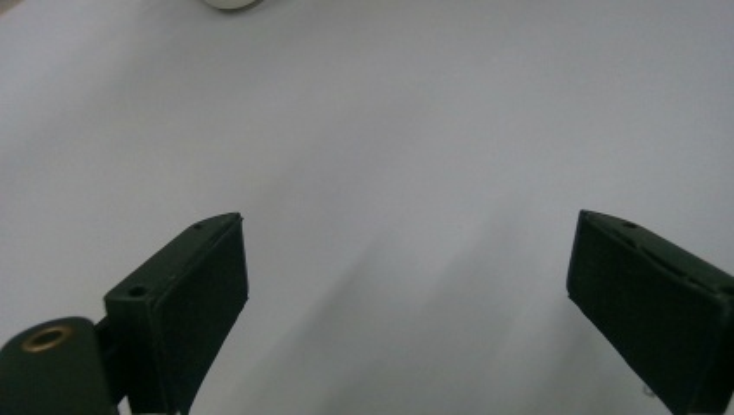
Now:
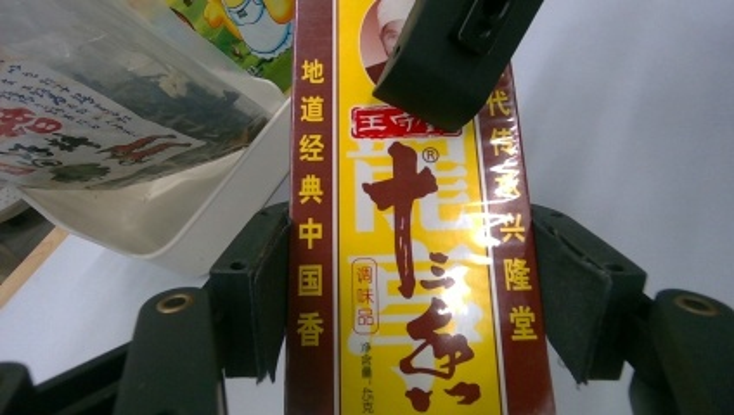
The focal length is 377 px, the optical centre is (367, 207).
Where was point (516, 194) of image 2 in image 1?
out of view
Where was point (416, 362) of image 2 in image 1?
out of view
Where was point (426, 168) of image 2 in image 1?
out of view
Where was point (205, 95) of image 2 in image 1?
out of view
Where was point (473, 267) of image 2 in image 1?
out of view
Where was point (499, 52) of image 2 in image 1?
moved
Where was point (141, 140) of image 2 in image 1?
out of view
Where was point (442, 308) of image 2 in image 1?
out of view
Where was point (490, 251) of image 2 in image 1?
out of view
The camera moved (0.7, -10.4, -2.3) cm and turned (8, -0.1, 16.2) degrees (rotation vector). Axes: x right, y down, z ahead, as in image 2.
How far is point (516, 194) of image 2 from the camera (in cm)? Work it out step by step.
Same point in image 1: out of view, so can't triangulate
Depth ~ 8.3 cm
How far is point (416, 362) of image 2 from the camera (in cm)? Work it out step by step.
Same point in image 1: out of view, so can't triangulate
Depth ~ 7.6 cm
